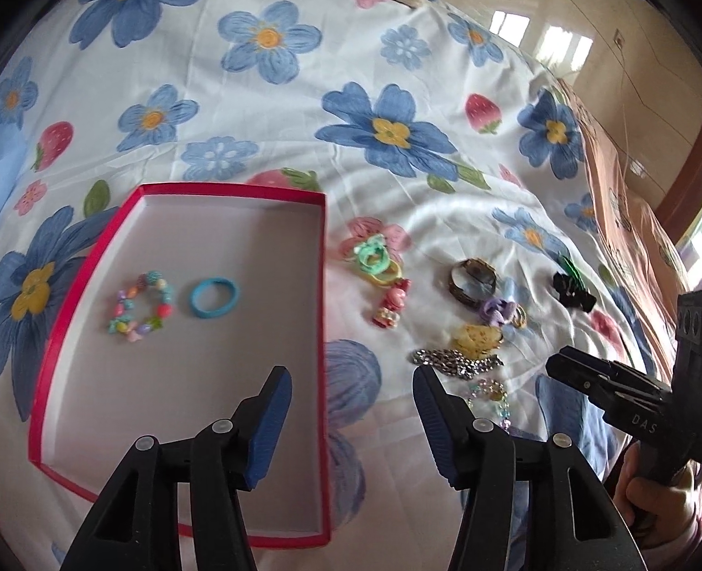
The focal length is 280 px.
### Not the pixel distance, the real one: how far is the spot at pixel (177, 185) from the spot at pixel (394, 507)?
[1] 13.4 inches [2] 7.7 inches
1

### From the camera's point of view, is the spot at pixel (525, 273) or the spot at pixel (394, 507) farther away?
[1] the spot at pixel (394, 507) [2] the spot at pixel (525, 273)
2

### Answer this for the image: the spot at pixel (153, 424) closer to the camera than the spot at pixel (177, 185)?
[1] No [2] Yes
2

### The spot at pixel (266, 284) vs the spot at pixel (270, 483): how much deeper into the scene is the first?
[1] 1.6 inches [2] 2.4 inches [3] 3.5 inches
3

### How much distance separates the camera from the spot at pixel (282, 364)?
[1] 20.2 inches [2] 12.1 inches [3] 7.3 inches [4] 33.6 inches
3

